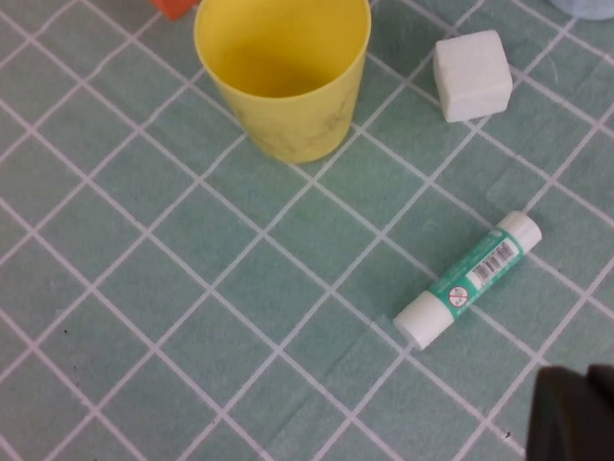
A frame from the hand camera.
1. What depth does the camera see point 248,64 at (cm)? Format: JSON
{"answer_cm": 35.2}
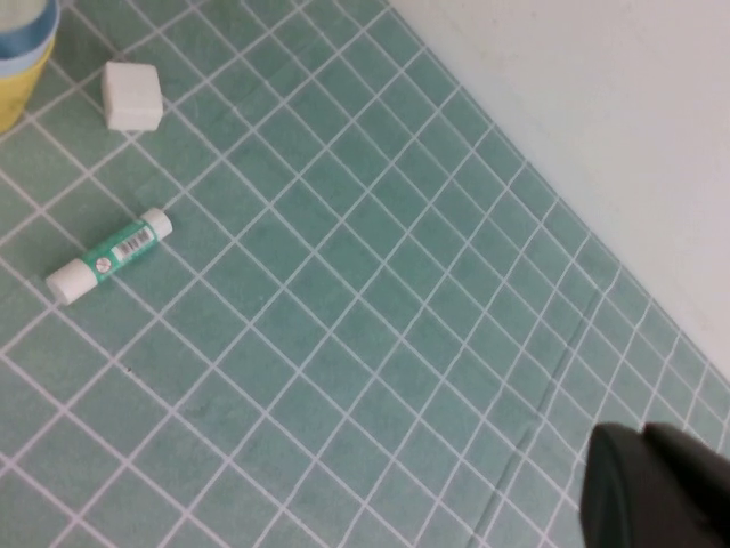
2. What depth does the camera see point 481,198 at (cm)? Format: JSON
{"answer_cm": 63.3}
